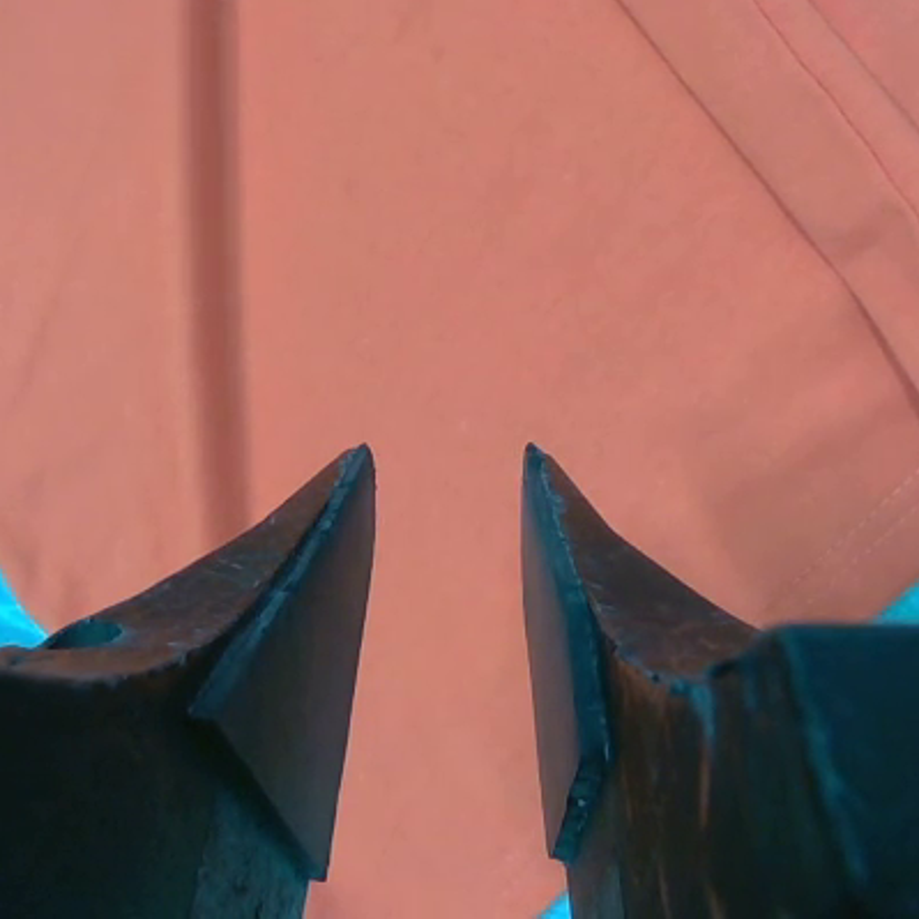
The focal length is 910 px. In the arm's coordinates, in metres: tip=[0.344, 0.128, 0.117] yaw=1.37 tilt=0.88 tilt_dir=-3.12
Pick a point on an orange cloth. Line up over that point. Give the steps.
Orange cloth: pixel (646, 146)
Going straight down, the gripper lands at: (559, 418)
Error right in the image ≈ 0.024 m
Error up in the image ≈ 0.073 m
Image right, in the arm's axes = (cos(yaw), sin(yaw)) = (cos(1.37), sin(1.37)) = (0.199, 0.980)
Image up, in the arm's axes = (-sin(yaw), cos(yaw)) = (-0.980, 0.199)
Move = error right × image right + error up × image up = 0.024 × (0.199, 0.980) + 0.073 × (-0.980, 0.199) = (-0.067, 0.038) m
Target = tip + move = (0.344, 0.128) + (-0.067, 0.038) = (0.277, 0.166) m
Distance to move = √((-0.067)² + 0.038²) = 0.077 m
Lined up to begin with (within 0.02 m)? 0.077 ≥ 0.02, so no
